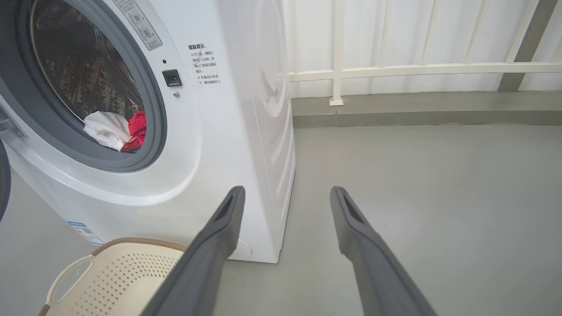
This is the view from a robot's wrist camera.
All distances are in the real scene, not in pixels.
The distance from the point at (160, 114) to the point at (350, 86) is one hundred seventeen centimetres.
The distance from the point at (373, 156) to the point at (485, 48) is seventy-five centimetres.
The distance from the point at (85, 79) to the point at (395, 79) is one hundred thirty-seven centimetres.
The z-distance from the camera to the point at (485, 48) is ninety-three centimetres.
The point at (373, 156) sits ninety centimetres from the camera.
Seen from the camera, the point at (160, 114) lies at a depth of thirty-four centimetres.
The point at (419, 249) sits fifty-five centimetres from the camera.
